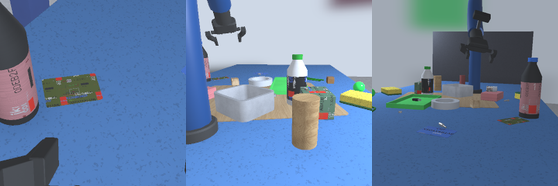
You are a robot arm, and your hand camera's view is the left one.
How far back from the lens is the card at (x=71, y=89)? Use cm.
~42.3 cm
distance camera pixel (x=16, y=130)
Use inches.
~14.8 in
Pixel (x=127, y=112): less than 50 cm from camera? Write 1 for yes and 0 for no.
1
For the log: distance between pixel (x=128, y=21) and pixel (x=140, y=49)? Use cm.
~8.0 cm
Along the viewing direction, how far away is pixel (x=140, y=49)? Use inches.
~19.3 in
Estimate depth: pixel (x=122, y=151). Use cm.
~36.5 cm
